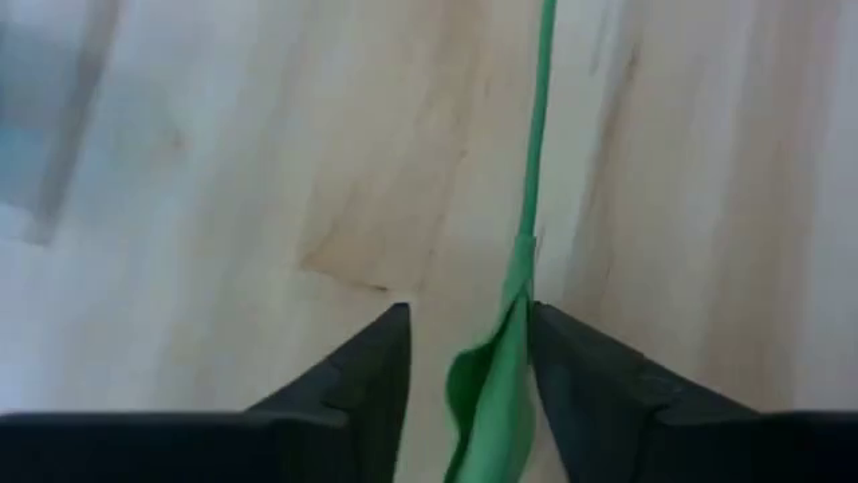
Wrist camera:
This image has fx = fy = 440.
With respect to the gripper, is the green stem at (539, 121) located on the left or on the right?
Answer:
Right
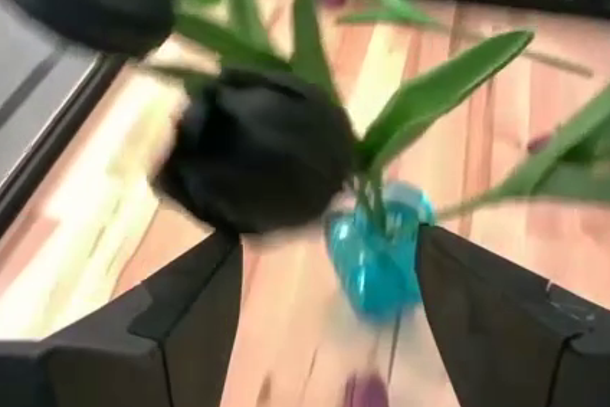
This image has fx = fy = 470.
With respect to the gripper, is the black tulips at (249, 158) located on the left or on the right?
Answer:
Left
